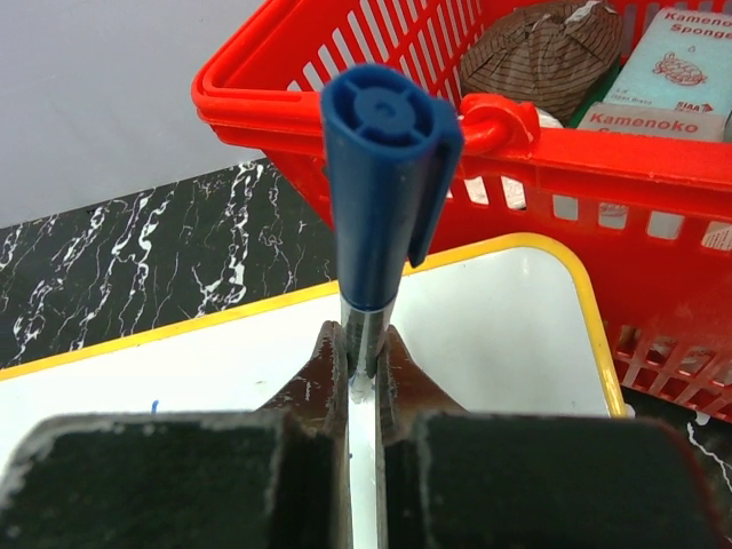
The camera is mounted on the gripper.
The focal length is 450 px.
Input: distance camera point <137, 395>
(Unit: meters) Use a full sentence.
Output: Point <137, 395> is at a depth of 0.223 meters.
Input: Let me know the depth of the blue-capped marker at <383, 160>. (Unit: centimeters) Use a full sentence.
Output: The estimated depth of the blue-capped marker at <383, 160> from the camera is 4.7 centimeters.
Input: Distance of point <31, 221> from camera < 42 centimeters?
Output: no
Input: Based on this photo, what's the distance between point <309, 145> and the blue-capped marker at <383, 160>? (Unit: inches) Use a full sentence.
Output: Measured point to point, point <309, 145> and the blue-capped marker at <383, 160> are 5.6 inches apart.
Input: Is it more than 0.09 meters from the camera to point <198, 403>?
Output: yes
